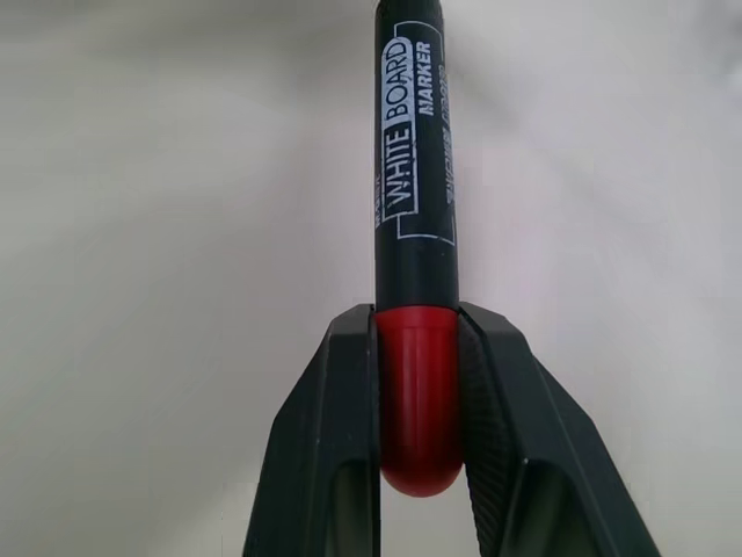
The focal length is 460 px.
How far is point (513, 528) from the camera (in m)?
0.062
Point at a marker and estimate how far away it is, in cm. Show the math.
Position in the image: (413, 202)
Edge pixels: (376, 248), (455, 247)
Span in pixels = sqrt((455 - 376)^2 + (248 - 247)^2) = 79 px
Physical span ≈ 1.6 cm
Distance = focal length * physical span / span in pixels = 460 * 1.6 / 79 = 9.3 cm
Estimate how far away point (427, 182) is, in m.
0.091
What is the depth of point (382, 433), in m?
0.079
